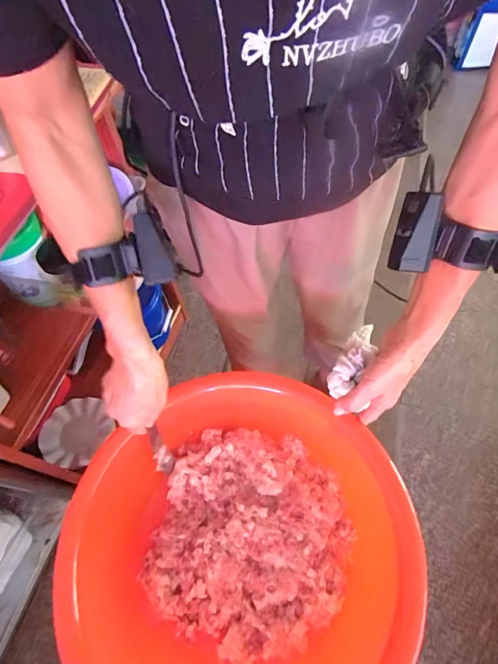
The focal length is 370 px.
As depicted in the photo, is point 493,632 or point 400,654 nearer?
point 400,654

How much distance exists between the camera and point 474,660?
0.763 m

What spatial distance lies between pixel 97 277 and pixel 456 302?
33.8 centimetres

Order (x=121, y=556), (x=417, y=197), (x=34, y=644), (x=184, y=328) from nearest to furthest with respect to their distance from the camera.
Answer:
(x=417, y=197)
(x=121, y=556)
(x=34, y=644)
(x=184, y=328)

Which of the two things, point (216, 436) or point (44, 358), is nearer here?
point (216, 436)

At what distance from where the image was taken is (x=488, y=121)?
0.294 metres

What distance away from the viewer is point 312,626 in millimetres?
453

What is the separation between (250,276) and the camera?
1.681 ft

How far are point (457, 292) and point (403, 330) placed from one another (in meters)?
0.062

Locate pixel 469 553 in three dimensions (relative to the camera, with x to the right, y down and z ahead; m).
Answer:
(0.514, 0.517, 0.866)

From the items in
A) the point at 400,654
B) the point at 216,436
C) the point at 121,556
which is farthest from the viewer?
the point at 216,436

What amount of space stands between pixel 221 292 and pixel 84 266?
0.254 metres

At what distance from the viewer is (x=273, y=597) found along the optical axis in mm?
460

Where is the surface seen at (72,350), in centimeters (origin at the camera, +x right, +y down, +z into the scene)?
(-35.1, 3.7, 73.6)

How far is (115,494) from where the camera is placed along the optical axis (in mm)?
486

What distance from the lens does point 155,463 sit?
551 millimetres

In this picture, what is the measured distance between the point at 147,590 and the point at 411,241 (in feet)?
1.696

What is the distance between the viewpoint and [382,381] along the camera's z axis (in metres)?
0.397

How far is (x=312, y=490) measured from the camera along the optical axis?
1.689ft

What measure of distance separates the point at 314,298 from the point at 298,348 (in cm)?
55.0

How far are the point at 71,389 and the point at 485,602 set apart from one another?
1097mm

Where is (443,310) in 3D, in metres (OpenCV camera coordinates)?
(0.187, -0.021, 0.356)

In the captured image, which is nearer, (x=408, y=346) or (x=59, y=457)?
(x=408, y=346)
